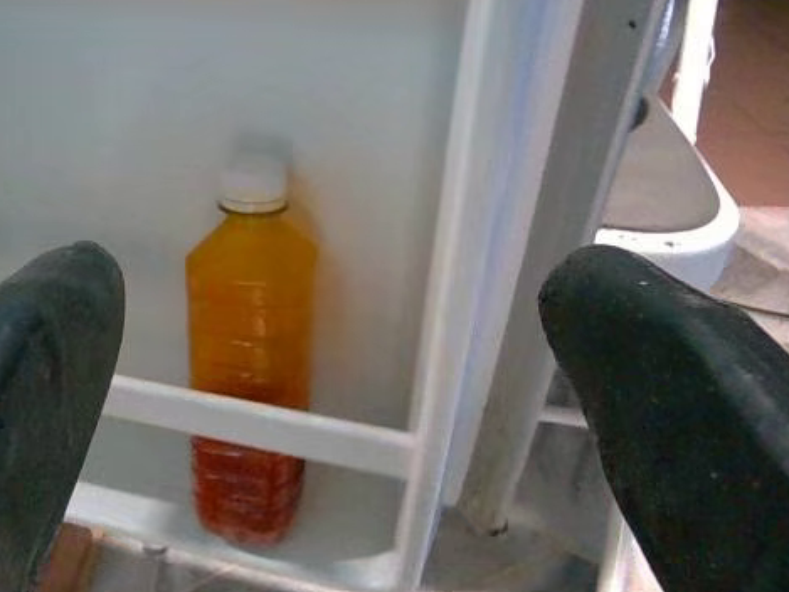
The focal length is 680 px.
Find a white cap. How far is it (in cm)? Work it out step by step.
Position in the image: (253, 182)
Edges: (221, 184), (285, 184)
Apparent span = 285 - 221 = 64 px
Real span ≈ 2.9 cm
Depth = focal length × real span / apparent span = 680 × 2.9 / 64 = 30.8 cm
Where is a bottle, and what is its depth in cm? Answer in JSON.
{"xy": [249, 273], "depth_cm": 29.9}
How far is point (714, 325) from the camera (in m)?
0.071
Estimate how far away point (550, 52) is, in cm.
21.3
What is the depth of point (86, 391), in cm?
8.4
